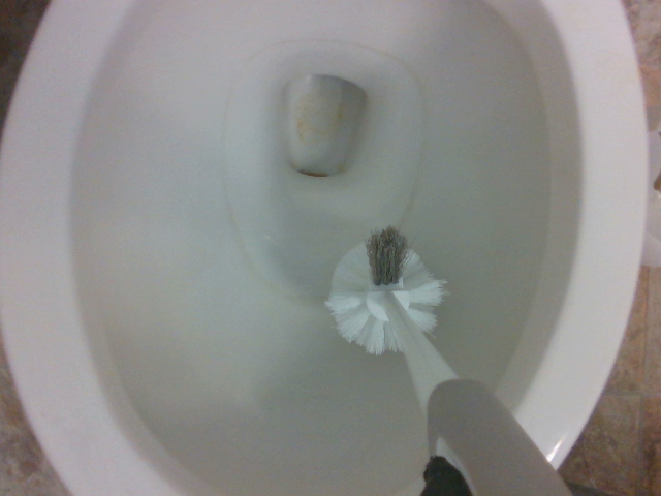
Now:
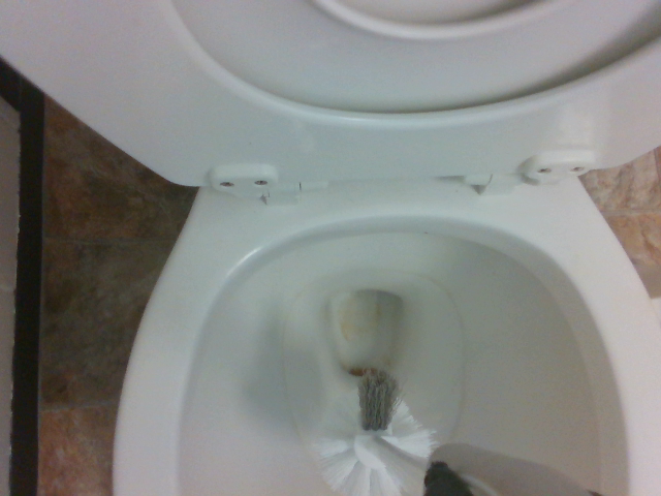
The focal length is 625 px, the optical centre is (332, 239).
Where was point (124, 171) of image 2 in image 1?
out of view
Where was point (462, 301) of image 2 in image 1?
[429, 91]
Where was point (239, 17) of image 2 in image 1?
out of view
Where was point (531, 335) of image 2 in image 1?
[494, 116]
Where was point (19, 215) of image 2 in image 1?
out of view
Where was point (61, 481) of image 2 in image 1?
out of view
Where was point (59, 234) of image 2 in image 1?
out of view
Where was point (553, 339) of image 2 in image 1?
[516, 116]
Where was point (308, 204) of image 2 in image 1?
out of view
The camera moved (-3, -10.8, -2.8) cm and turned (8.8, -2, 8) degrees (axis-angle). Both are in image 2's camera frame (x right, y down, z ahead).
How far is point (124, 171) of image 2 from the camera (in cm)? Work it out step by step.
Match in image 1: out of view, so can't triangulate
Depth ≈ 80.4 cm
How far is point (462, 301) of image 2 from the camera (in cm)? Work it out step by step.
Match in image 1: (429, 91)
Lens distortion: small
Corrected for the turn = (429, 91) rotated by (-8.8, 2, -8) degrees = (434, 176)
Disparity in y = 176 - 301 = -125 px
Pixels from centre = 176 - 239 = -63 px
Depth = (focal length × move down - pixels from centre × move ahead) / disparity = (625 × (-10.8) - (-63) × (-2.8)) / (-125) = (-6750 - 176.4) / (-125) = -6926.4 / (-125) = 55.4 cm
